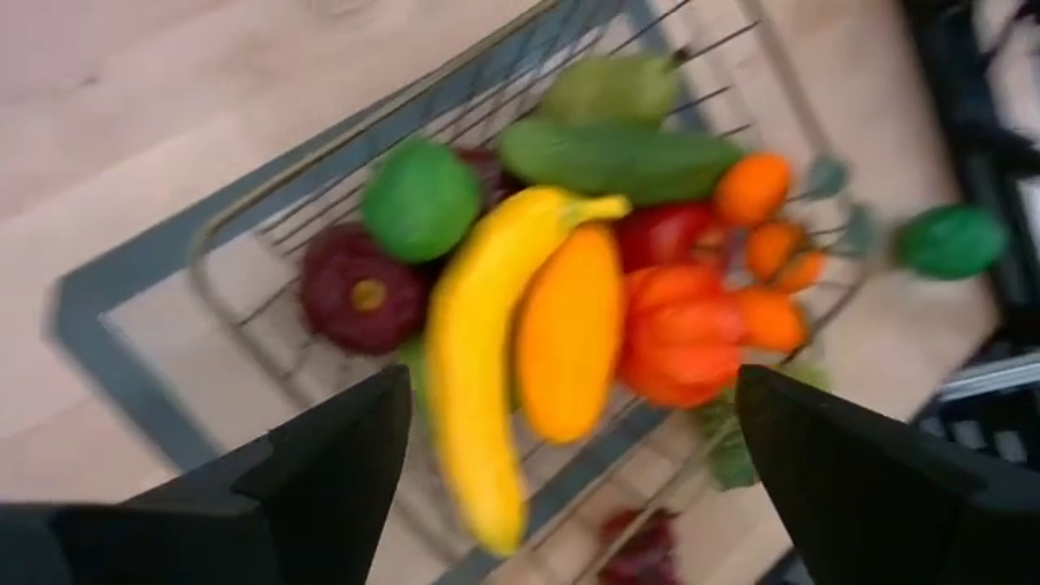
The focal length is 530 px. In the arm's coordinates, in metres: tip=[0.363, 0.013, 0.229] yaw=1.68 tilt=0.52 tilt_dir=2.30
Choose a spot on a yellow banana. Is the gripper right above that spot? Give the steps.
Yellow banana: at (480, 351)
Going straight down, the gripper lands at: (409, 320)
Offset right in the image ≈ 0.025 m
Offset up in the image ≈ -0.012 m
Image right, in the arm's axes = (cos(yaw), sin(yaw)) = (cos(1.68), sin(1.68)) = (-0.109, 0.994)
Image up, in the arm's axes = (-sin(yaw), cos(yaw)) = (-0.994, -0.109)
Move = offset right × image right + offset up × image up = 0.025 × (-0.109, 0.994) + (-0.012) × (-0.994, -0.109) = (0.009, 0.026) m
New position = tip + move = (0.363, 0.013) + (0.009, 0.026) = (0.372, 0.039) m
Length of the move = √(0.009² + 0.026²) = 0.028 m
Lined up (within 0.02 m)? 0.028 ≥ 0.02, so no
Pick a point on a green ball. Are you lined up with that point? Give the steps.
Green ball: at (420, 199)
Going straight down, the gripper lands at: (409, 320)
Offset right in the image ≈ -0.005 m, after correcting for the viewing angle (in raw pixels, the point is right of the landing spot)
Offset up in the image ≈ 0.052 m
Image right, in the arm's axes = (cos(yaw), sin(yaw)) = (cos(1.68), sin(1.68)) = (-0.109, 0.994)
Image up, in the arm's axes = (-sin(yaw), cos(yaw)) = (-0.994, -0.109)
Move = offset right × image right + offset up × image up = -0.005 × (-0.109, 0.994) + 0.052 × (-0.994, -0.109) = (-0.051, -0.011) m
New position = tip + move = (0.363, 0.013) + (-0.051, -0.011) = (0.312, 0.002) m
Length of the move = √((-0.051)² + (-0.011)²) = 0.052 m
Lined up (within 0.02 m)? 0.052 ≥ 0.02, so no
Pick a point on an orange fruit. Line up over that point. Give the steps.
Orange fruit: at (567, 332)
Going straight down, the gripper lands at: (409, 320)
Offset right in the image ≈ 0.065 m
Offset up in the image ≈ -0.004 m
Image right, in the arm's axes = (cos(yaw), sin(yaw)) = (cos(1.68), sin(1.68)) = (-0.109, 0.994)
Image up, in the arm's axes = (-sin(yaw), cos(yaw)) = (-0.994, -0.109)
Move = offset right × image right + offset up × image up = 0.065 × (-0.109, 0.994) + (-0.004) × (-0.994, -0.109) = (-0.003, 0.065) m
New position = tip + move = (0.363, 0.013) + (-0.003, 0.065) = (0.360, 0.078) m
Length of the move = √((-0.003)² + 0.065²) = 0.065 m
Already lined up (within 0.02 m)? 0.065 ≥ 0.02, so no
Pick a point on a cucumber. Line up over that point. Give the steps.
Cucumber: at (626, 158)
Going straight down, the gripper lands at: (409, 320)
Offset right in the image ≈ 0.104 m
Offset up in the image ≈ 0.080 m
Image right, in the arm's axes = (cos(yaw), sin(yaw)) = (cos(1.68), sin(1.68)) = (-0.109, 0.994)
Image up, in the arm's axes = (-sin(yaw), cos(yaw)) = (-0.994, -0.109)
Move = offset right × image right + offset up × image up = 0.104 × (-0.109, 0.994) + 0.080 × (-0.994, -0.109) = (-0.091, 0.095) m
New position = tip + move = (0.363, 0.013) + (-0.091, 0.095) = (0.272, 0.108) m
Length of the move = √((-0.091)² + 0.095²) = 0.132 m
Already lined up (within 0.02 m)? 0.132 ≥ 0.02, so no
